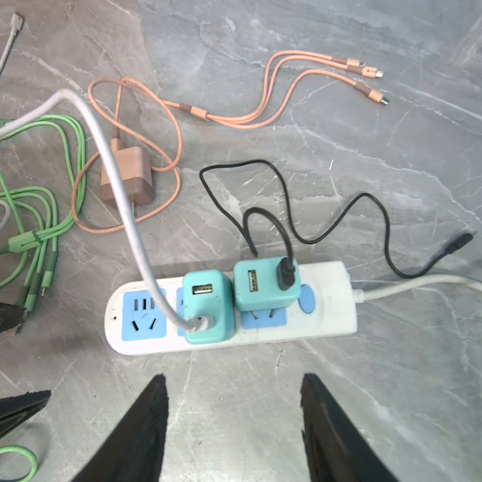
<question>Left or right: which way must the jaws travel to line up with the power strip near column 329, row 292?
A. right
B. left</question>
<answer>A</answer>
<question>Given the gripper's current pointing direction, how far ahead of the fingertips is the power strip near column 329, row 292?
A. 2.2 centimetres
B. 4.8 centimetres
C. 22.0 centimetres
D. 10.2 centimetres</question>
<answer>D</answer>
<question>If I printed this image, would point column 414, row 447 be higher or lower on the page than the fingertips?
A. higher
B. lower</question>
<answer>B</answer>
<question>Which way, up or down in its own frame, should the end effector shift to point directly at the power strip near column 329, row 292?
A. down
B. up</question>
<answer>A</answer>
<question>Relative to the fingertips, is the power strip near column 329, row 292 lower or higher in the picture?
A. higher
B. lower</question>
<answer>A</answer>
